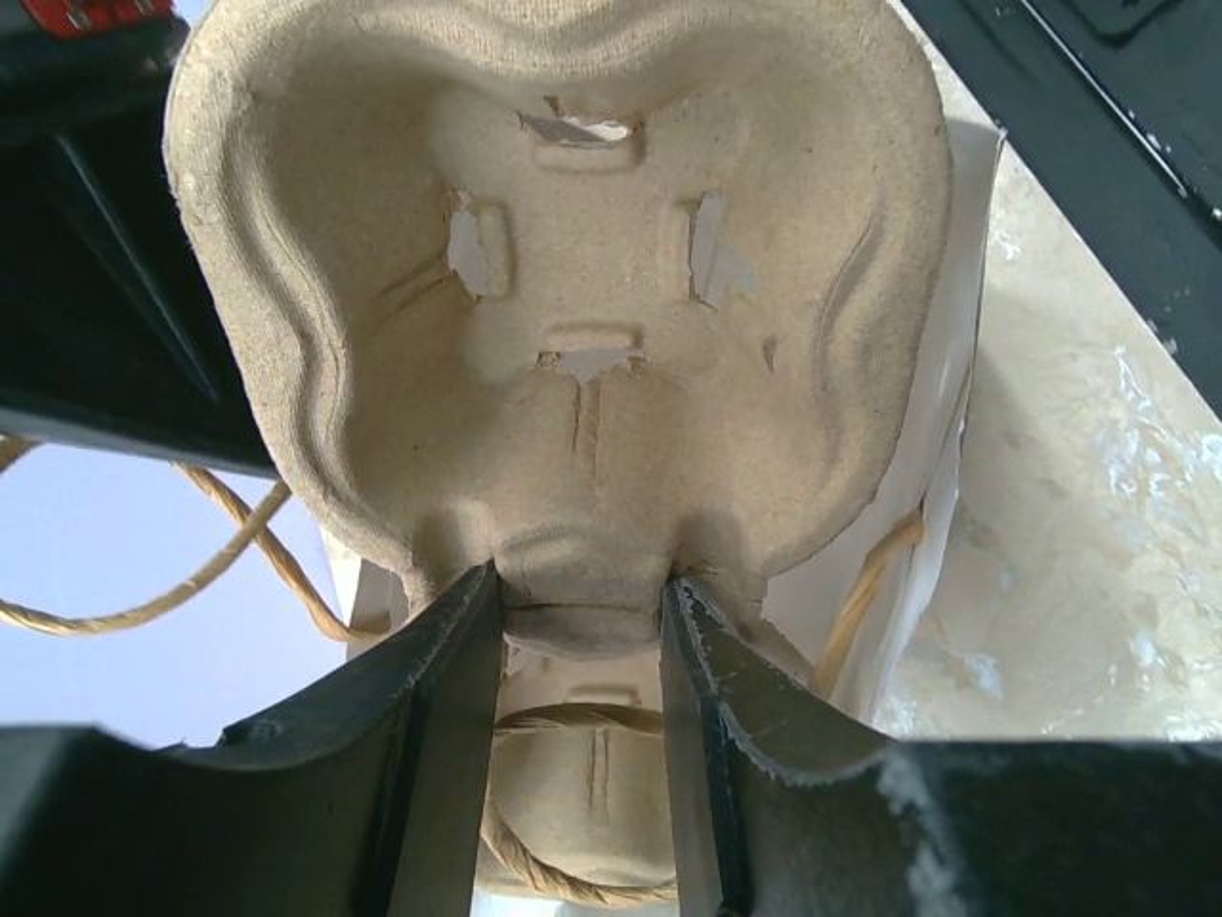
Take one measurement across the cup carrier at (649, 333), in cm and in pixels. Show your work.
Physical span ≈ 10.3 cm
Endpoints: (228, 333), (919, 333)
Span in the image = 919 − 228 = 691 px
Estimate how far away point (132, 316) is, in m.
0.12
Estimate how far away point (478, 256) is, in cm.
14.4
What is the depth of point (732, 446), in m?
0.14
